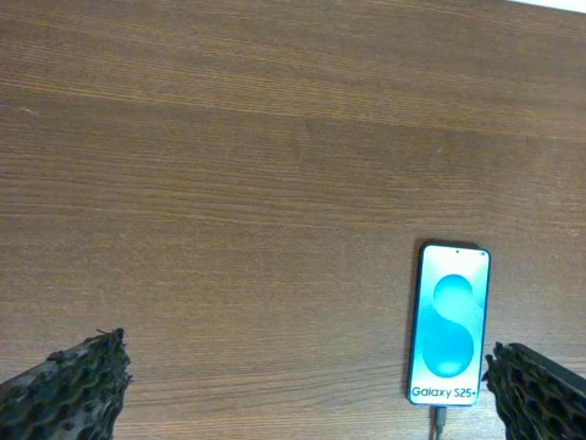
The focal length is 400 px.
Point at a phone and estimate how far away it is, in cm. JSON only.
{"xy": [453, 276], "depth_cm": 39.6}
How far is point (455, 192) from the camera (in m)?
0.410
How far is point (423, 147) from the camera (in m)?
0.404
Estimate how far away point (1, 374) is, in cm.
32.3
